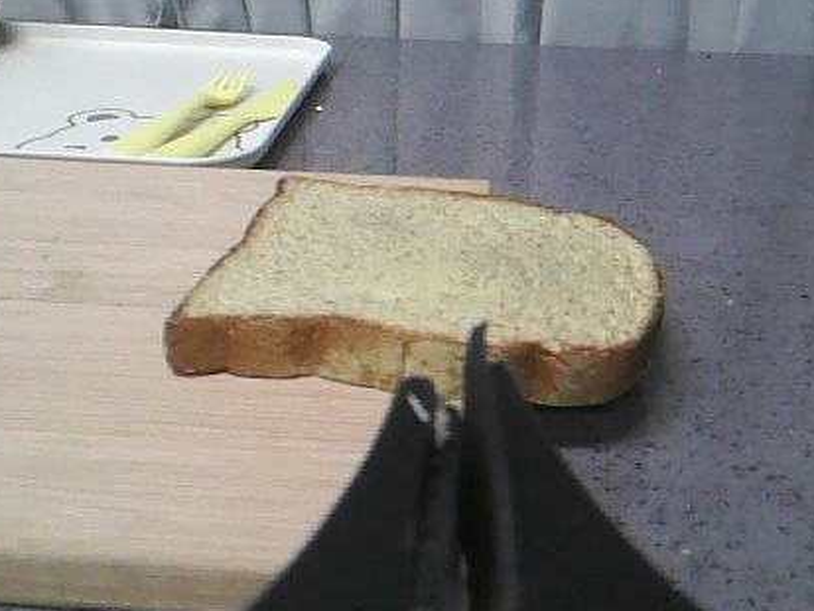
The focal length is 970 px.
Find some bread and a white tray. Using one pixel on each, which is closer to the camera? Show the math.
Bread: pixel (363, 284), depth ≈ 29.8 cm
White tray: pixel (54, 91), depth ≈ 58.8 cm
Comparison: 29.8 < 58.8
Closer: bread
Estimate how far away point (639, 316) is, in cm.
29.1
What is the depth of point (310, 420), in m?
0.264
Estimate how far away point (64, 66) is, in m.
0.646
